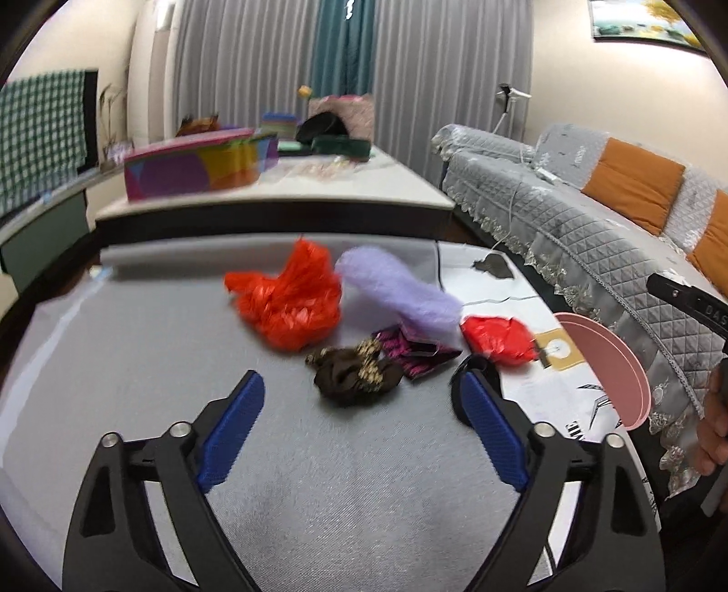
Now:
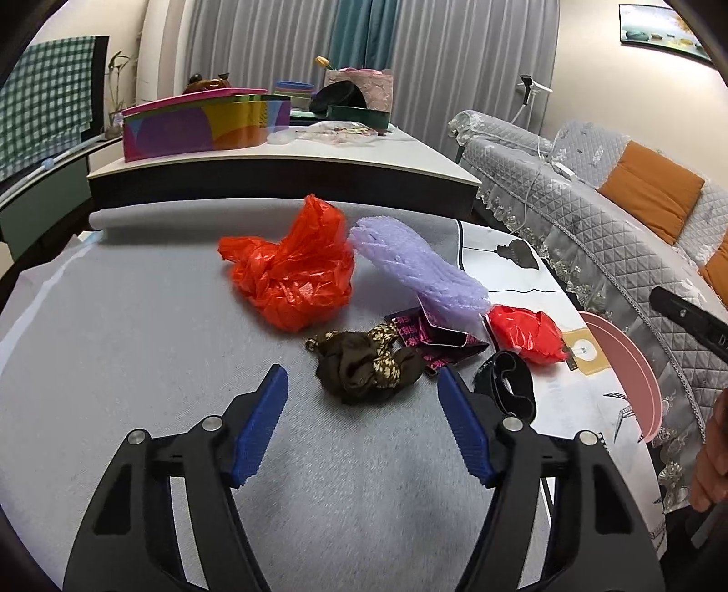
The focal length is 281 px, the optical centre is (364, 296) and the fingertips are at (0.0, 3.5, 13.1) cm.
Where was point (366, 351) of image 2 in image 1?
[353, 362]
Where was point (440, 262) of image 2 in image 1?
[416, 283]
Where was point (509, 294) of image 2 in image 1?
[485, 304]
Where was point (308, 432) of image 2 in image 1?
[310, 431]
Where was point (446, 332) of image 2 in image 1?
[419, 343]
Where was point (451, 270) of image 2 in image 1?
[426, 290]
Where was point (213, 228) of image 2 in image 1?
[217, 263]
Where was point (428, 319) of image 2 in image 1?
[406, 333]
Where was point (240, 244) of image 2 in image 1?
[243, 279]
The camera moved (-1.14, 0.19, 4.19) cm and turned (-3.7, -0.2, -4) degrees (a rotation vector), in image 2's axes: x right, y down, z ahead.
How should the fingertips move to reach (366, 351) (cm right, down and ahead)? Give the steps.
In image 1: (353, 362)
Lens distortion: small
With the camera's turn undone = (353, 362) rotated by (3.7, 0.2, 4) degrees = (350, 342)
Disparity in x = 350 - 366 = -16 px
Pixels from centre = 350 - 364 = -14 px
Depth = (focal length × move right - pixels from centre × move ahead) / disparity = (281 × (-1.14) - (-14) × 4.19) / (-16) = (-320.34 - (-58.66)) / (-16) = -261.68 / (-16) = 16.4 cm
Right of the camera = (x - centre x) × depth / focal length = (366 - 364) × 16.4 / 281 = 0.1 cm
Down from the camera = (y - centre y) × depth / focal length = (351 - 296) × 16.4 / 281 = 3.2 cm
Offset = (right, down, depth) - fingertips = (0.1, 3.2, 16.4) - (0.0, 3.5, 13.1) = (0.1, -0.3, 3.3) cm
Between the fingers? no
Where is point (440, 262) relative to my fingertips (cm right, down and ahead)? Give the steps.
In image 1: (416, 283)
Lens distortion: small
With the camera's turn undone = (416, 283) rotated by (3.7, 0.2, 4) degrees = (419, 268)
Disparity in x = 419 - 440 = -21 px
Pixels from centre = 419 - 364 = 55 px
Depth = (focal length × move right - pixels from centre × move ahead) / disparity = (281 × (-1.14) - 55 × 4.19) / (-21) = (-320.34 - 230.45) / (-21) = -550.79 / (-21) = 26.2 cm
Right of the camera ≈ 7.3 cm
Down from the camera ≈ -3.3 cm
Offset = (right, down, depth) - fingertips = (7.3, -3.3, 26.2) - (0.0, 3.5, 13.1) = (7.3, -6.8, 13.1) cm
Between the fingers? no
